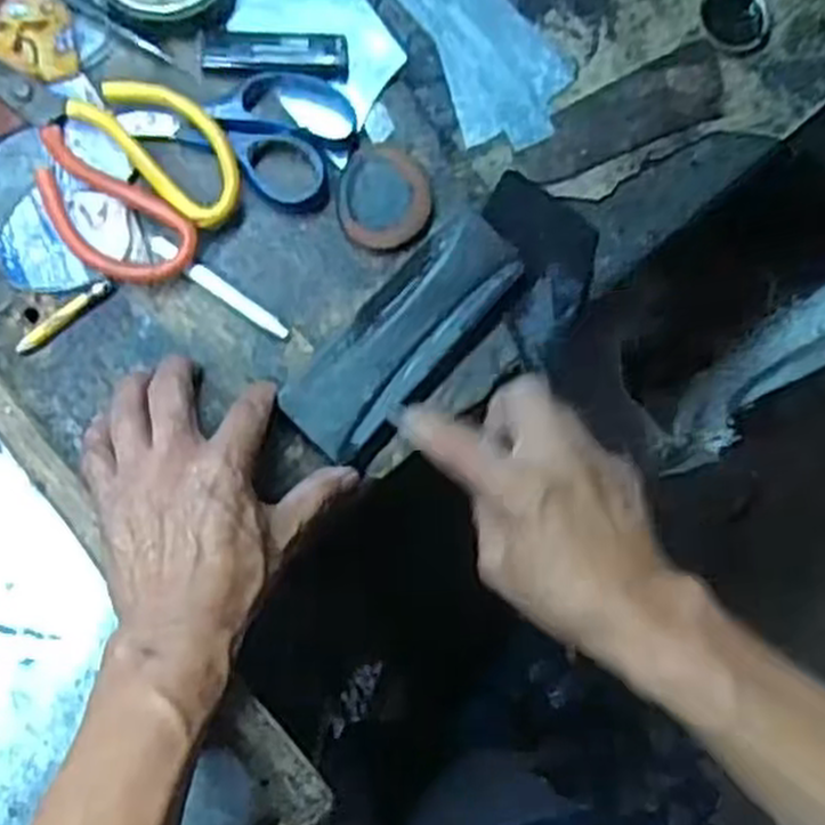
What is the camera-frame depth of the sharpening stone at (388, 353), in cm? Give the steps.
Edges: (503, 238), (309, 442)
Real size across the line of sight ≈ 15.2 cm
Apparent size = sqrt((503 - 309)^2 + (442 - 238)^2) = 282 px
Focal length ≈ 900 px
Distance from the camera = focal length * real size / apparent size = 900 * 15.2 / 282 = 48.5 cm
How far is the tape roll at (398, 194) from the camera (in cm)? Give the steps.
Edges: (382, 144), (382, 255)
Real size across the line of sight ≈ 6.1 cm
Apparent size = 255 - 144 = 111 px
Distance from the camera = focal length * real size / apparent size = 900 * 6.1 / 111 = 49.5 cm
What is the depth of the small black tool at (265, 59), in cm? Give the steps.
Edges: (199, 53), (348, 58)
Real size across the line of sight ≈ 8.2 cm
Apparent size = sqrt((348 - 199)^2 + (58 - 53)^2) = 149 px
Distance from the camera = focal length * real size / apparent size = 900 * 8.2 / 149 = 49.5 cm
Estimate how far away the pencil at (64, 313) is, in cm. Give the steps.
Edges: (16, 353), (108, 281)
Real size across the line of sight ≈ 6.2 cm
Apparent size = sqrt((108 - 16)^2 + (353 - 281)^2) = 117 px
Distance from the camera = focal length * real size / apparent size = 900 * 6.2 / 117 = 47.7 cm
